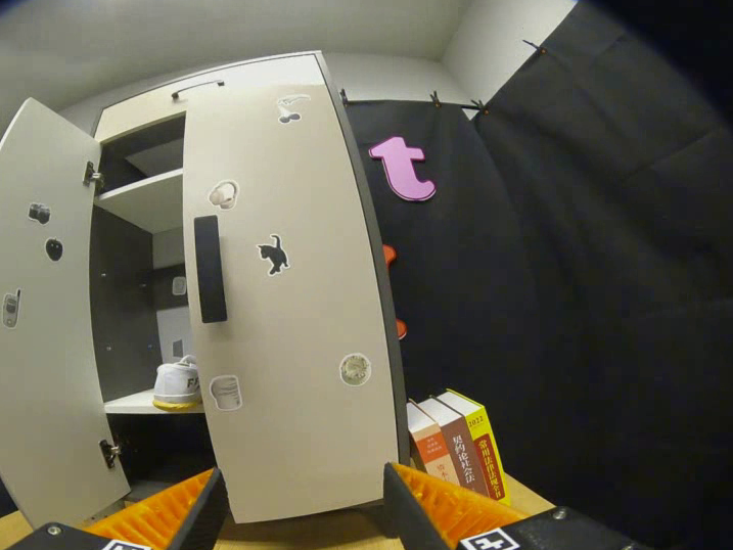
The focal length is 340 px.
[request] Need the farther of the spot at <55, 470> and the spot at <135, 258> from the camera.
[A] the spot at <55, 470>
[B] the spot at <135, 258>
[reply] [B]
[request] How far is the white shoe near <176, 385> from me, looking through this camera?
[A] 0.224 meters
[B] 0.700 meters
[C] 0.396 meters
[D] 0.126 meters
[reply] [C]
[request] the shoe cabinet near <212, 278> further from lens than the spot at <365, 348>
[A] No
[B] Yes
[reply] [A]
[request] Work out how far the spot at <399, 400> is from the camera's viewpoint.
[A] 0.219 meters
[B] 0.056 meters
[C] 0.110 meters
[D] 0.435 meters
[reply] [D]
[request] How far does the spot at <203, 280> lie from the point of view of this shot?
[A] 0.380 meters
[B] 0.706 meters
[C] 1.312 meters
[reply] [A]
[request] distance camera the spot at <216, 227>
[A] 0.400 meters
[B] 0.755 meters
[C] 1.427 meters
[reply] [A]
